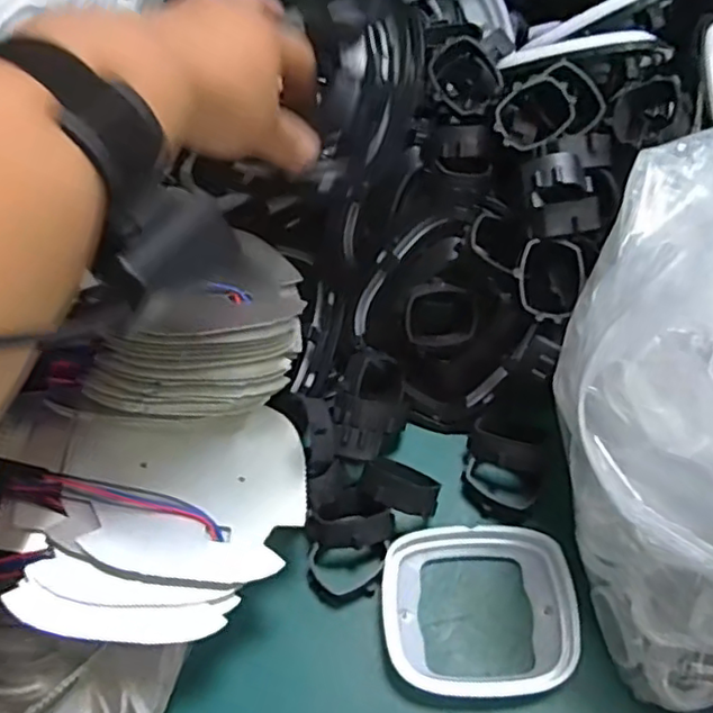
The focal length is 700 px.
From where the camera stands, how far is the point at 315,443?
408 mm

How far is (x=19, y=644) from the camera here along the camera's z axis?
1.082 ft

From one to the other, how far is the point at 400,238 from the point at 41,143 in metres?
0.26

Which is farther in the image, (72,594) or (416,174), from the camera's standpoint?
(416,174)

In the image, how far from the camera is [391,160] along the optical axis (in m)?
0.48

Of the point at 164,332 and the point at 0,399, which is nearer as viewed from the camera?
the point at 0,399

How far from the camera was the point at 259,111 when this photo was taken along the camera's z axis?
12.98 inches

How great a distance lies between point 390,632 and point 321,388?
154 millimetres

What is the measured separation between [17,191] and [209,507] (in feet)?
0.63

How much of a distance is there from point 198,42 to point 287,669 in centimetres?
32.4

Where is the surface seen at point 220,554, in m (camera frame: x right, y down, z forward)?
(-0.067, 0.098, 0.344)

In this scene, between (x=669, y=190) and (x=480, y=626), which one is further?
(x=480, y=626)

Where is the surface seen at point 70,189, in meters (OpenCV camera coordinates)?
(-0.095, -0.056, 0.232)

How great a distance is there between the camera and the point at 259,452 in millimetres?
389

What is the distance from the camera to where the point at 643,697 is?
0.36 m

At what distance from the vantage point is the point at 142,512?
1.112 ft

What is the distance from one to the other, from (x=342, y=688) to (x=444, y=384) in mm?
192

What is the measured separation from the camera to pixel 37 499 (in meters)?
0.33

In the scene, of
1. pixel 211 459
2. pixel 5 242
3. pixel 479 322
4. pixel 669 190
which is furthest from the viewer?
pixel 479 322

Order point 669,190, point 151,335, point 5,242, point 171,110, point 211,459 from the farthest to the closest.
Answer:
point 211,459
point 151,335
point 669,190
point 171,110
point 5,242

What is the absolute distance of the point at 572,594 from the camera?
387 millimetres

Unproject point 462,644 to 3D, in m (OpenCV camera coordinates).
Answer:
(0.060, 0.162, 0.389)

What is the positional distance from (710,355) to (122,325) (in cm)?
22.7
